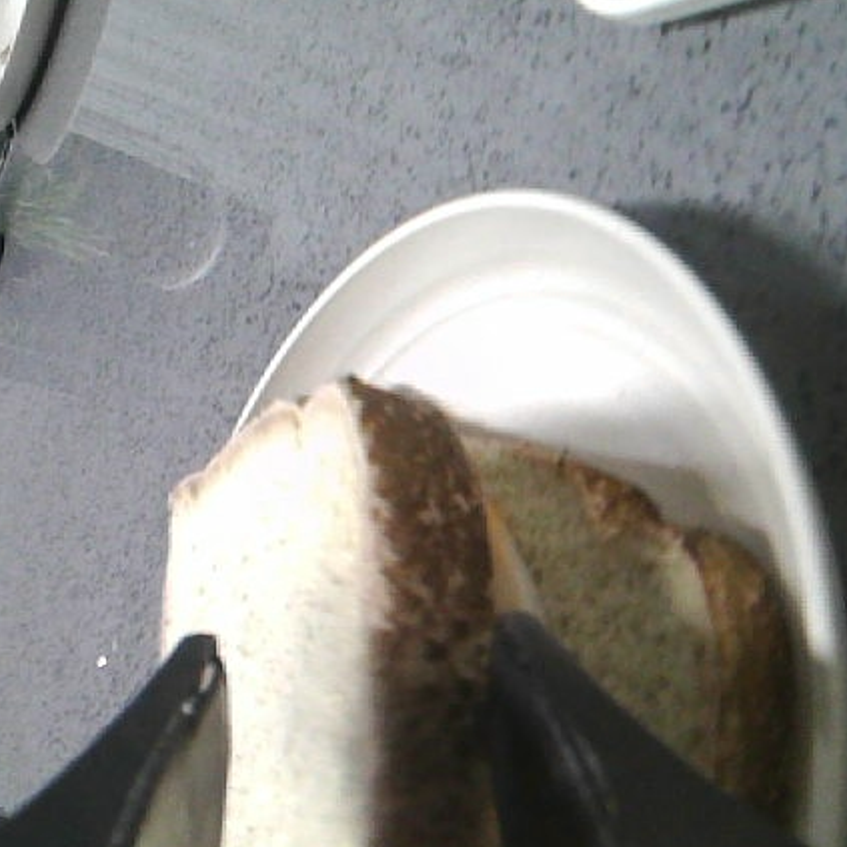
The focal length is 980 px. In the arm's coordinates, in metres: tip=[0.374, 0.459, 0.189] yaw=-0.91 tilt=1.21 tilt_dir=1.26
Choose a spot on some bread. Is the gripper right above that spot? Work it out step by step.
Bread: pixel (665, 611)
Where the gripper would land: (432, 710)
Offset right in the picture ~ 0.004 m
Offset up in the picture ~ 0.018 m
Picture right, in the arm's axes = (cos(yaw), sin(yaw)) = (cos(-0.91), sin(-0.91)) = (0.614, -0.790)
Picture up, in the arm's axes = (-sin(yaw), cos(yaw)) = (0.790, 0.614)
Move = offset right * picture right + offset up * picture up = 0.004 * (0.614, -0.790) + 0.018 * (0.790, 0.614) = (0.017, 0.008) m
Goal = tip + move = (0.374, 0.459) + (0.017, 0.008) = (0.391, 0.467) m
Distance to move = sqrt(0.017**2 + 0.008**2) = 0.019 m
Lined up (within 0.02 m)? 0.019 < 0.02, so yes
